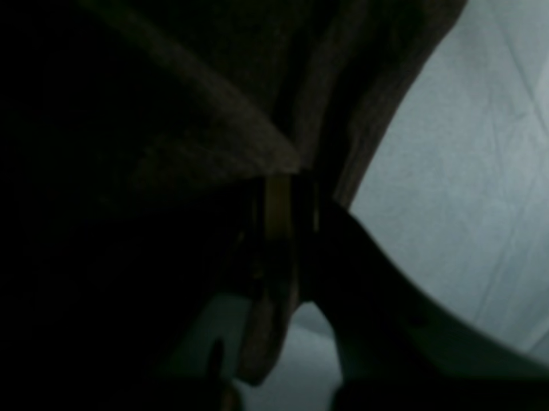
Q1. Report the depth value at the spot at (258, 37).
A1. 12.5 cm

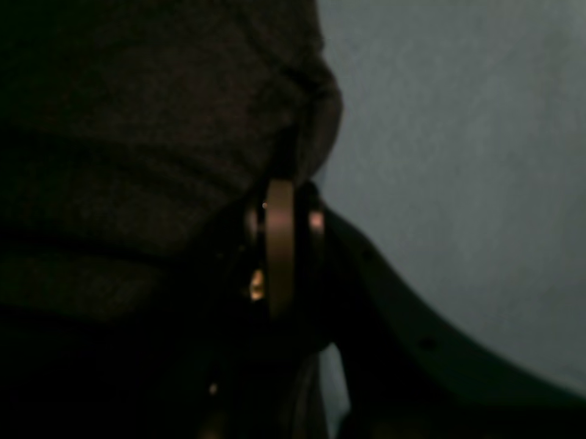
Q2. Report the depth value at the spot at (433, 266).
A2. 13.6 cm

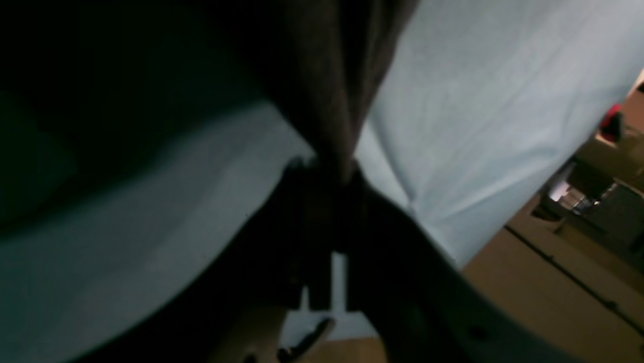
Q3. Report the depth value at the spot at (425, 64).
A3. 18.2 cm

